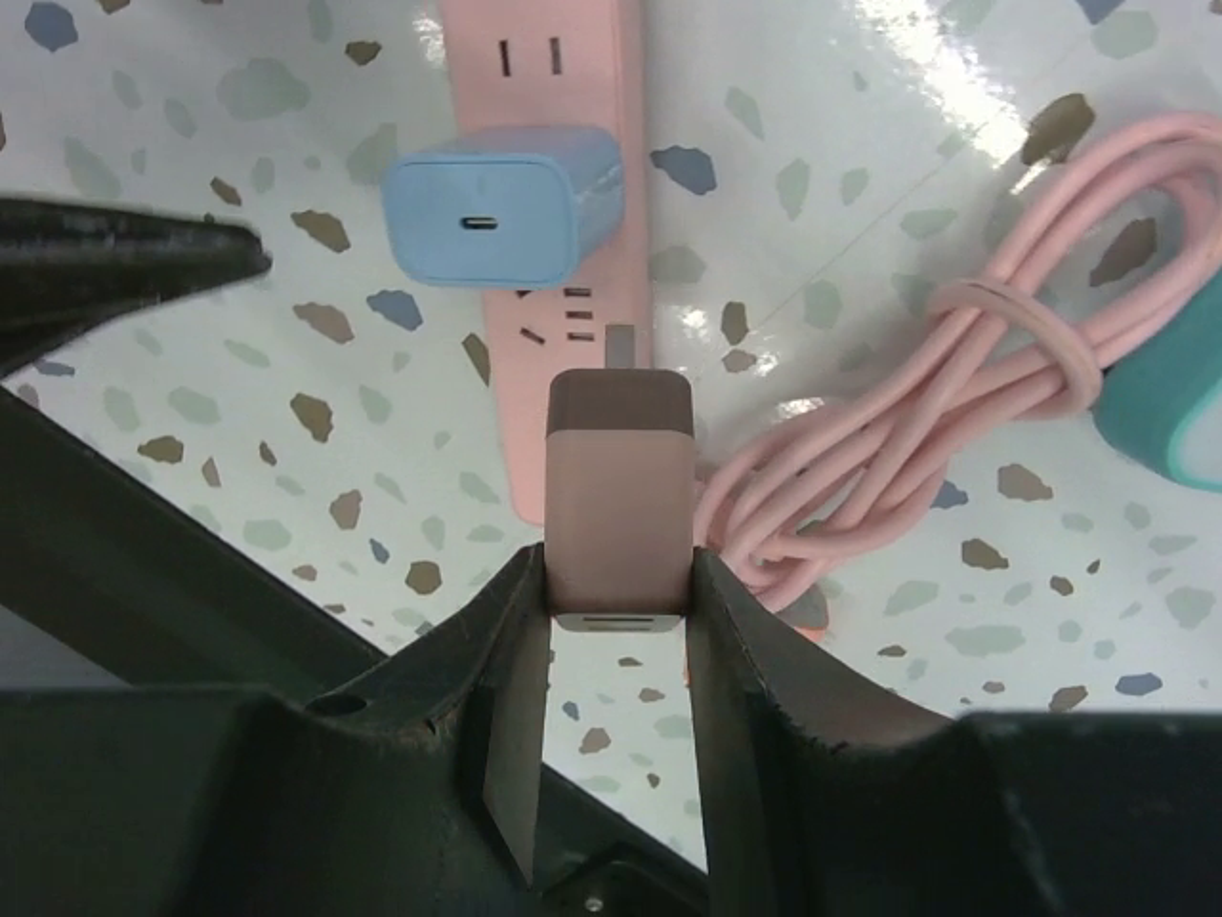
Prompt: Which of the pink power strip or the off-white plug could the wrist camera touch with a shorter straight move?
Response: the off-white plug

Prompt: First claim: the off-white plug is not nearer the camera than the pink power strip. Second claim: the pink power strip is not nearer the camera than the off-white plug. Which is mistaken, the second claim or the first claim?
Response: the first claim

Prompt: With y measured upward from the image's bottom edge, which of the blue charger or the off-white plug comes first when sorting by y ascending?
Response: the off-white plug

